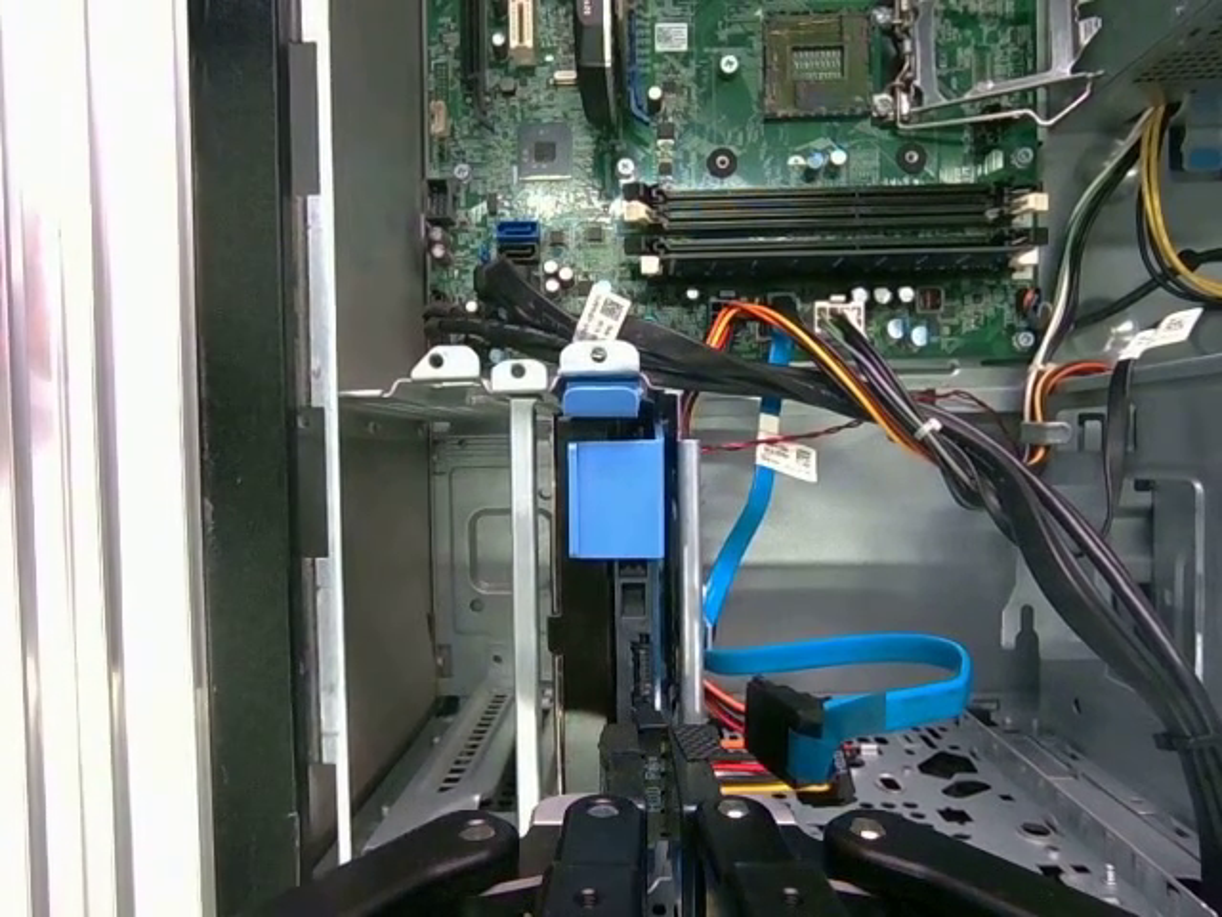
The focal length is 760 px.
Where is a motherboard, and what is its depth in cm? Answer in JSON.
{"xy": [690, 153], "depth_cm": 30.4}
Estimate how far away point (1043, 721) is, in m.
0.30
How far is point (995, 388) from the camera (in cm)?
30.7
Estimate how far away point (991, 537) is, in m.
0.32
